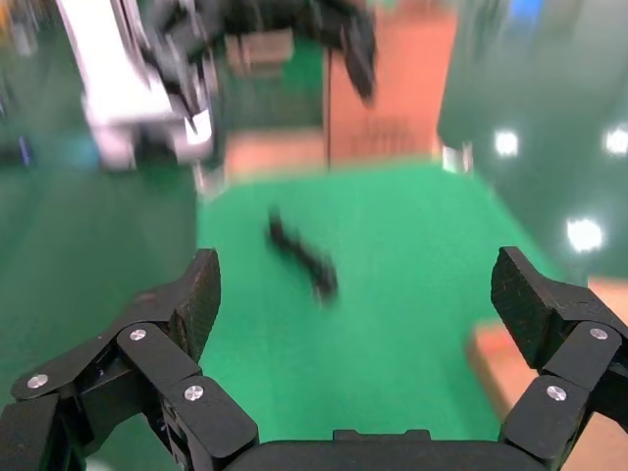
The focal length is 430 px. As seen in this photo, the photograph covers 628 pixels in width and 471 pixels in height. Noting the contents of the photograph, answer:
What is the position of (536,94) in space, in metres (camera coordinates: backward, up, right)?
(-2.223, 0.749, 1.183)

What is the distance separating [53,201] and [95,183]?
189 millimetres

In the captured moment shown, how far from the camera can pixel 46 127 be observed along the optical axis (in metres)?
2.300

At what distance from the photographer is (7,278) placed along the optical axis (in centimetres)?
158.9

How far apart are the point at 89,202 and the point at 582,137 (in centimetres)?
225.4

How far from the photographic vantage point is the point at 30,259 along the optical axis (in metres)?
1.659

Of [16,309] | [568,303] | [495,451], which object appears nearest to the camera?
[495,451]

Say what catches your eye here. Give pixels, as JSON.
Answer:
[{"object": "power cord", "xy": [302, 258]}]

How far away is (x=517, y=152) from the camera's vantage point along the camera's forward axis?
1859 mm

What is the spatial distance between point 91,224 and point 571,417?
1.975 metres

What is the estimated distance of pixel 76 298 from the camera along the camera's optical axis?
1.533m

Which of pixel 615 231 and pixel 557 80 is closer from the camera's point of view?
pixel 615 231

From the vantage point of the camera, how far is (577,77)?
2368 millimetres

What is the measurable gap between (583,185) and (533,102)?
664mm

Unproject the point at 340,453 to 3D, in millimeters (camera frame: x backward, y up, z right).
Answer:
(-66, -34, 4)

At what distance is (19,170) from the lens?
2036 millimetres

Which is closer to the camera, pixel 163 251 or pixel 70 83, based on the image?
pixel 163 251

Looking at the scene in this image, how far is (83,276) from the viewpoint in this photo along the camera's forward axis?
160.4cm
